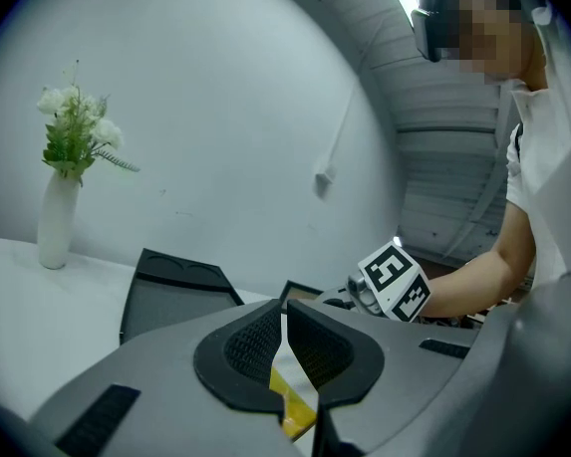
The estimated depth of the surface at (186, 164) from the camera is 35 centimeters.
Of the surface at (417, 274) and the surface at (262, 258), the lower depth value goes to the surface at (417, 274).
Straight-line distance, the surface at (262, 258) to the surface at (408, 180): 281 centimeters.
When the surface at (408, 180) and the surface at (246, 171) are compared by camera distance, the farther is the surface at (408, 180).
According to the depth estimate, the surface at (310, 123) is 58 centimeters from the camera.
